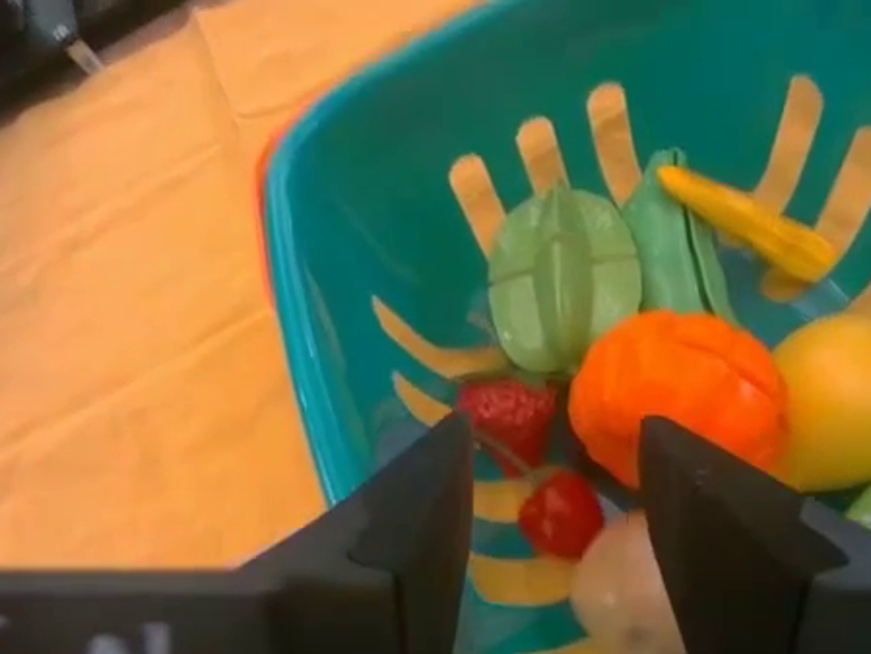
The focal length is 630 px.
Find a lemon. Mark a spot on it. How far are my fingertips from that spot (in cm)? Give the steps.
Where the fingertips would meet: pixel (562, 452), depth ≈ 10.9 cm
Lemon: pixel (856, 396), depth ≈ 15.3 cm
Forward = object depth − fingertip depth = 15.3 − 10.9 = 4.4 cm
Right of the fingertips ≈ 7.6 cm
Down from the fingertips ≈ -0.6 cm
Straight-line distance = √(forward² + right² + down²) = √(4.4² + 7.6² + (-0.6)²) = 8.8 cm
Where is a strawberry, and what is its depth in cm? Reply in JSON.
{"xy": [509, 412], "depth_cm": 19.4}
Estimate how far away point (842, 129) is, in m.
0.177
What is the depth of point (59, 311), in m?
0.299
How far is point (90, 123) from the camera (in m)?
0.360
